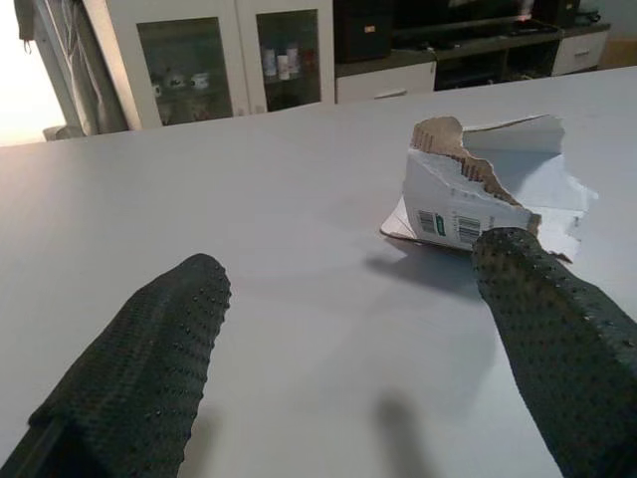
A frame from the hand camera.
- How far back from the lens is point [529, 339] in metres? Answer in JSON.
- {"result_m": 0.077}
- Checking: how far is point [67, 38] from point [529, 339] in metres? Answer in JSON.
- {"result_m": 1.418}
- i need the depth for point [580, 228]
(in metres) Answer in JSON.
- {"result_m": 0.270}
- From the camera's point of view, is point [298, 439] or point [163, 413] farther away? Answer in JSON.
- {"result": "point [298, 439]"}
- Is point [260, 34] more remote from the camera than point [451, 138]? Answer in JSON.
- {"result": true}
